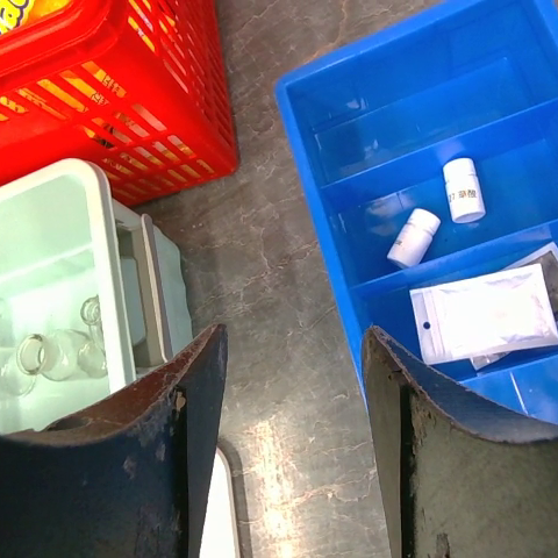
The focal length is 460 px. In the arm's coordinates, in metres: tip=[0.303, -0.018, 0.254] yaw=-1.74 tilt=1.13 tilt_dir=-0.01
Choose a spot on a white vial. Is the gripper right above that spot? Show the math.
White vial: at (413, 241)
Going straight down, the gripper lands at: (385, 363)
Gap right in the picture ≈ 0.030 m
Gap up in the picture ≈ 0.092 m
Picture right, in the arm's axes = (cos(yaw), sin(yaw)) = (cos(-1.74), sin(-1.74)) = (-0.168, -0.986)
Picture up, in the arm's axes = (-sin(yaw), cos(yaw)) = (0.986, -0.168)
Move = gap right * picture right + gap up * picture up = 0.030 * (-0.168, -0.986) + 0.092 * (0.986, -0.168) = (0.086, -0.045) m
Target = tip + move = (0.303, -0.018) + (0.086, -0.045) = (0.389, -0.063) m
Distance to move = sqrt(0.086^2 + (-0.045)^2) = 0.097 m
Lined up (within 0.02 m)? 0.097 >= 0.02, so no
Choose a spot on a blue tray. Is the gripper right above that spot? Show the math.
Blue tray: at (483, 80)
Going straight down, the gripper lands at: (385, 363)
Gap right in the picture ≈ 0.096 m
Gap up in the picture ≈ 0.234 m
Picture right, in the arm's axes = (cos(yaw), sin(yaw)) = (cos(-1.74), sin(-1.74)) = (-0.168, -0.986)
Picture up, in the arm's axes = (-sin(yaw), cos(yaw)) = (0.986, -0.168)
Move = gap right * picture right + gap up * picture up = 0.096 * (-0.168, -0.986) + 0.234 * (0.986, -0.168) = (0.215, -0.134) m
Target = tip + move = (0.303, -0.018) + (0.215, -0.134) = (0.518, -0.152) m
Distance to move = sqrt(0.215^2 + (-0.134)^2) = 0.253 m
Lined up (within 0.02 m)? 0.253 >= 0.02, so no
